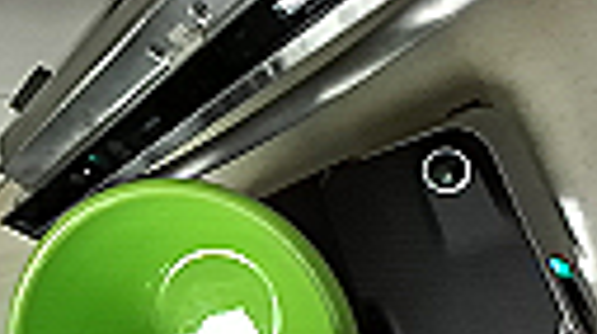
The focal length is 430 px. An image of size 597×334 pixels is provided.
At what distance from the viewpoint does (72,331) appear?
0.184 meters

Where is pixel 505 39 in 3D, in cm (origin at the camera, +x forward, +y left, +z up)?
(72.4, -33.9, 20.8)

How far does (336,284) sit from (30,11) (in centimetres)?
92.0

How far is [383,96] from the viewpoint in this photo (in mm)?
826

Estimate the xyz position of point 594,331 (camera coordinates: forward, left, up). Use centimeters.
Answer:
(48.6, -33.5, -18.8)

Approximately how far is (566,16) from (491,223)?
15.89 inches

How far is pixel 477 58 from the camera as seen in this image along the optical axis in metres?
0.745

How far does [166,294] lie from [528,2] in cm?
73.9

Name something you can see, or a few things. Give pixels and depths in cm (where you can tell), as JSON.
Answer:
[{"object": "dishwasher door", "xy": [199, 44]}, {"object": "light green bowl", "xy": [129, 312], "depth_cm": 19.7}]

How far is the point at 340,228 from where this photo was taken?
59.0 centimetres

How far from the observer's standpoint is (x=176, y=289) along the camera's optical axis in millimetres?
202

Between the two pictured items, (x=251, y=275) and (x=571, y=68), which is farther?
(x=571, y=68)

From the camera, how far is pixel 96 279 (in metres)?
0.191

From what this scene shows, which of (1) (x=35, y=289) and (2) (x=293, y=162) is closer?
(1) (x=35, y=289)

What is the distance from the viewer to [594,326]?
1.616 ft

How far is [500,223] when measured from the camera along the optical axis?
0.488 metres

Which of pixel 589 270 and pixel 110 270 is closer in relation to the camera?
pixel 110 270

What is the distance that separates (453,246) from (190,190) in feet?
1.370
